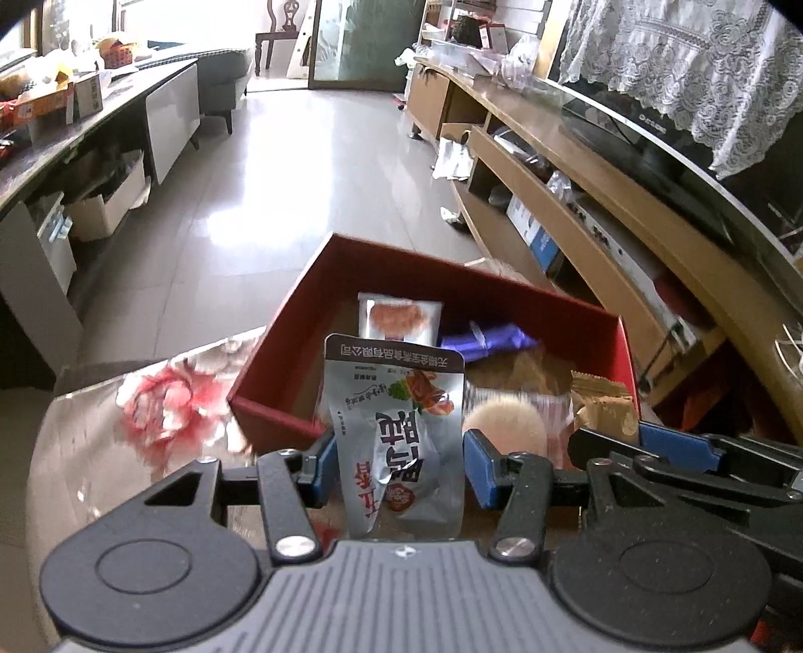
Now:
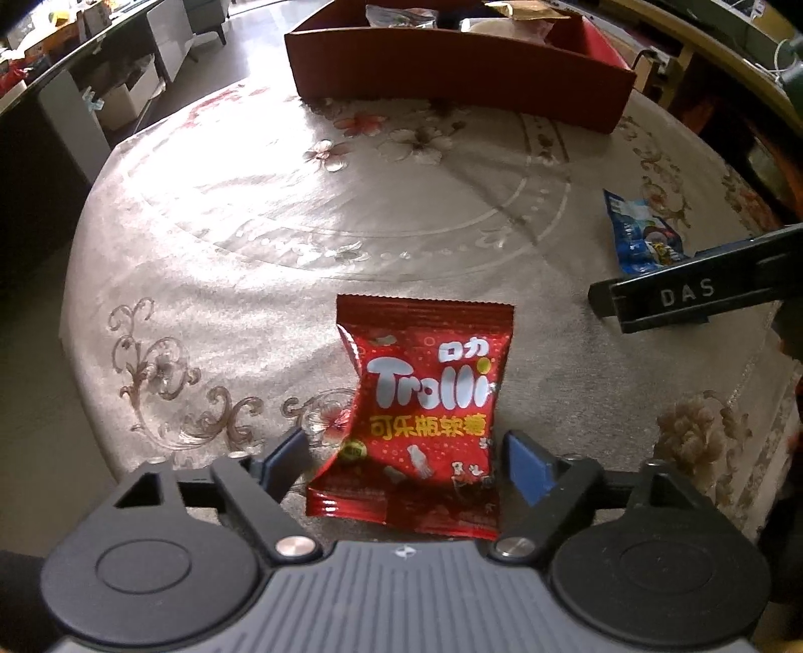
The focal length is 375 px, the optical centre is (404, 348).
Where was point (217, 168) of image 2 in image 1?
hidden
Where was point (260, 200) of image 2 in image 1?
hidden
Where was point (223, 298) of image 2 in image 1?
out of view
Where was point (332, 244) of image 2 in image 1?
out of view
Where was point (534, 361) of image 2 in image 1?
out of view
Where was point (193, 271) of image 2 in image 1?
out of view
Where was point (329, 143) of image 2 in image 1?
hidden
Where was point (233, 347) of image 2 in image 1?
out of view
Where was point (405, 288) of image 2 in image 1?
out of view
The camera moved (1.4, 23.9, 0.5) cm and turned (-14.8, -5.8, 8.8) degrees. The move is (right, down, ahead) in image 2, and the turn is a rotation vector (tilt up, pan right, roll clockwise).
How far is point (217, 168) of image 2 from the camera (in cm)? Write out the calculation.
Match in image 1: hidden, so can't triangulate
Depth ≈ 22.9 cm
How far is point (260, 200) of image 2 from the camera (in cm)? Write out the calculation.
Match in image 1: hidden, so can't triangulate
Depth ≈ 21.3 cm
